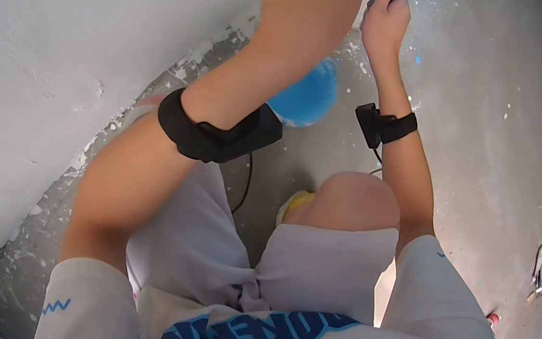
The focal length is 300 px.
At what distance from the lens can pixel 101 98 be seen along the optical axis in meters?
0.41

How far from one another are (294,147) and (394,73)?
15.40 inches

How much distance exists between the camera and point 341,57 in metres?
0.73

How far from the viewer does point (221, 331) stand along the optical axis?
0.869 ft

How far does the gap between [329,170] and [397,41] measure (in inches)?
17.29

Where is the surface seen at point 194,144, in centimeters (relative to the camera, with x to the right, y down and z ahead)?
(-5.3, -1.6, 20.2)

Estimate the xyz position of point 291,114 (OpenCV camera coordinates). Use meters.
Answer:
(0.043, -0.112, 0.594)

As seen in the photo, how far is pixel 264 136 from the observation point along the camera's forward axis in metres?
0.24

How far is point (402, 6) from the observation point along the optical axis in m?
0.34

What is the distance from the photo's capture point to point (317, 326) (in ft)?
0.95

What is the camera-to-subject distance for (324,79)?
596 mm

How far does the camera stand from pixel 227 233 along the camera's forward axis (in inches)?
13.70

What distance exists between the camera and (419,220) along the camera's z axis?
0.39 metres

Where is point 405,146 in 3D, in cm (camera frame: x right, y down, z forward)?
(19.0, -2.8, 38.8)
